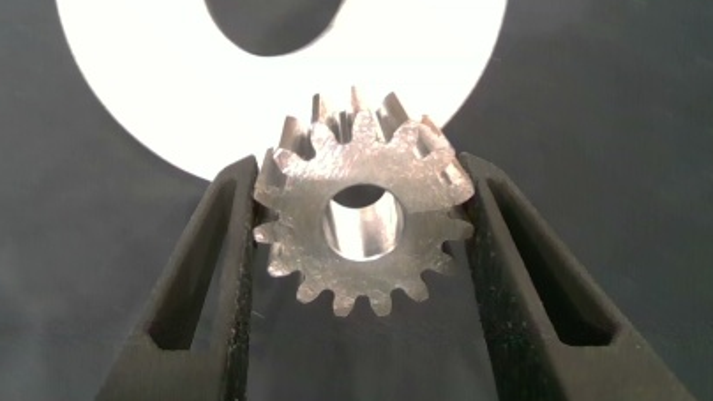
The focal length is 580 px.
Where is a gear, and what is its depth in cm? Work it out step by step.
Location: (355, 242)
Endpoints: (262, 204), (461, 204)
Apparent size = 461 − 262 = 199 px
Real size ≈ 3.6 cm
Distance = focal length × real size / apparent size = 580 × 3.6 / 199 = 10.5 cm
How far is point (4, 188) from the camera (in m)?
0.208
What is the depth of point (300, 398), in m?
0.216
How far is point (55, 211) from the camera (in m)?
0.209
